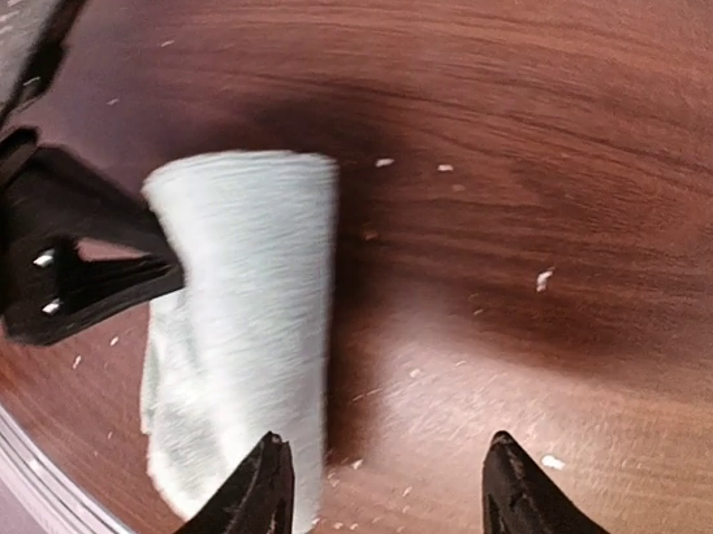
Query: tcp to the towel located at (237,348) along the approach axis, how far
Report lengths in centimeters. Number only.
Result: 3.0
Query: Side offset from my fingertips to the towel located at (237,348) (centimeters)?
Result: left by 4.2
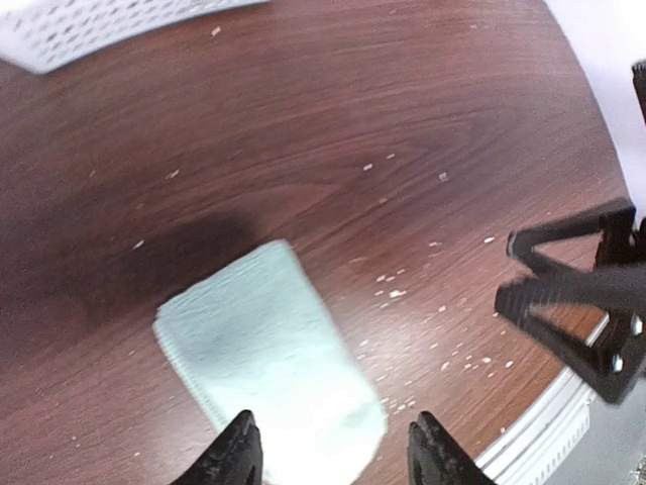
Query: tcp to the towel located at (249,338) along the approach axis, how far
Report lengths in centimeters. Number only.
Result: 5.6
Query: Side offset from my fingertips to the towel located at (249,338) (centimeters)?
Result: left by 3.9
